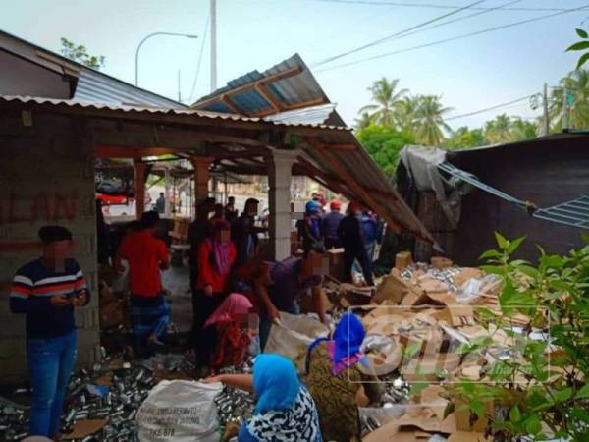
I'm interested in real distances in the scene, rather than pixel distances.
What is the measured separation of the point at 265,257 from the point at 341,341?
2907 millimetres

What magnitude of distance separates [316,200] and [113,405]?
6035mm

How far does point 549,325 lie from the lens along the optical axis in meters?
1.32

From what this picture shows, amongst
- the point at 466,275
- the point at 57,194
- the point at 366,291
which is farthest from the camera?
the point at 466,275

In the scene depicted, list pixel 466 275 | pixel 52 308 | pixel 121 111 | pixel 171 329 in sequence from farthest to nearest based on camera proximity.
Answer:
pixel 466 275
pixel 171 329
pixel 121 111
pixel 52 308

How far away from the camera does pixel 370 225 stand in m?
8.73

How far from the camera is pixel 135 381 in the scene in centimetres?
452

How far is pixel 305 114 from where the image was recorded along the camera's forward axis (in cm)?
559

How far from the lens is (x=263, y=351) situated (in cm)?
437

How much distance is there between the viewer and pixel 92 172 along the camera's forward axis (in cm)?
472

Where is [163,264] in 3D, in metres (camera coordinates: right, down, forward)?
(-1.50, 0.50, 5.09)

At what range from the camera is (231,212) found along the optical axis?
8328mm

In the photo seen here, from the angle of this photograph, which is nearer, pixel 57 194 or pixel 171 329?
pixel 57 194

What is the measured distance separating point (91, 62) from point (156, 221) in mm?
17432

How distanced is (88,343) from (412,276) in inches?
254

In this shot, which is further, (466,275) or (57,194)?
(466,275)

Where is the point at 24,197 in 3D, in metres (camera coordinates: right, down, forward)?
(-2.68, -0.23, 4.40)

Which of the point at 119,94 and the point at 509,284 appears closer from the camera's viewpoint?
the point at 509,284

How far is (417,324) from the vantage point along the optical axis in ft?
18.7

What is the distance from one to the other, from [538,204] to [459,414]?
25.4 feet

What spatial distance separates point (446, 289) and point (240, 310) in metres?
4.20

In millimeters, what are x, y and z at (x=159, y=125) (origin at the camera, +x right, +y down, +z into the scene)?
(-1455, -1032, 4785)

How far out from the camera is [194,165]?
9523 millimetres
